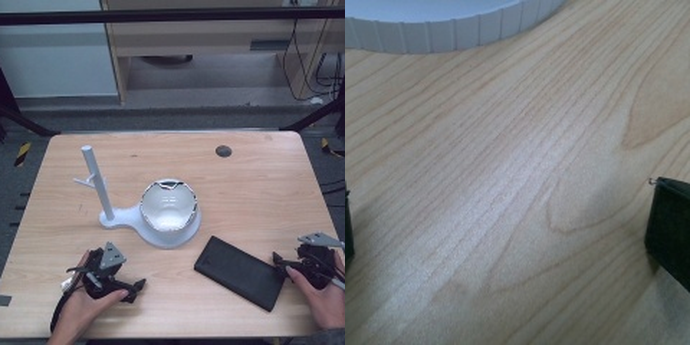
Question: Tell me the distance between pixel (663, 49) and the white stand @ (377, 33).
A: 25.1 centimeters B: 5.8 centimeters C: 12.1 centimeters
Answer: C

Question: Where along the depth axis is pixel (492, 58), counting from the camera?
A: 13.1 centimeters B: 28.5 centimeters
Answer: A

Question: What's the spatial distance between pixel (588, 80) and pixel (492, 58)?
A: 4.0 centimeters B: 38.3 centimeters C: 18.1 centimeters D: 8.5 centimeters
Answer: A

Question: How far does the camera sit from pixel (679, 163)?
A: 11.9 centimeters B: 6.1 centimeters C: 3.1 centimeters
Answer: A

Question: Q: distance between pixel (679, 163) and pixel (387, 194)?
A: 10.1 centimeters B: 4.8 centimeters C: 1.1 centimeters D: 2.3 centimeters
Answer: A

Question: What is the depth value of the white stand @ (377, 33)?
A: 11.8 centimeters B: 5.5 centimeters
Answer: A

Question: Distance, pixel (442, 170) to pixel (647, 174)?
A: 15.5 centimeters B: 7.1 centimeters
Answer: B

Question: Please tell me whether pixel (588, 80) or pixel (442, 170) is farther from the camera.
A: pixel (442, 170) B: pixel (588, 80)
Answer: B

